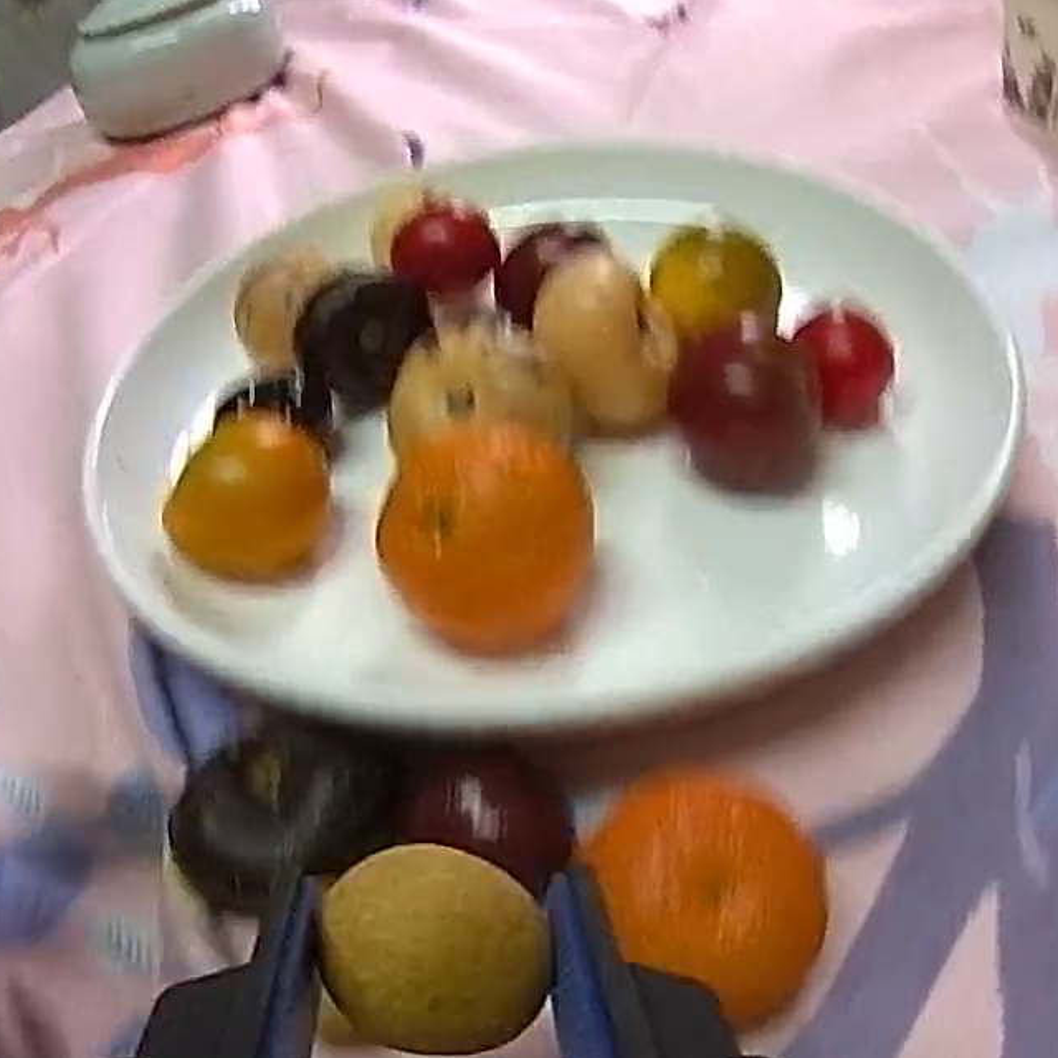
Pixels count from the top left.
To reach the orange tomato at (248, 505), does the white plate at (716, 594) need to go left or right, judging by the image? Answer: left
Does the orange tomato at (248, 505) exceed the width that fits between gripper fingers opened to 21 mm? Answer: Yes.
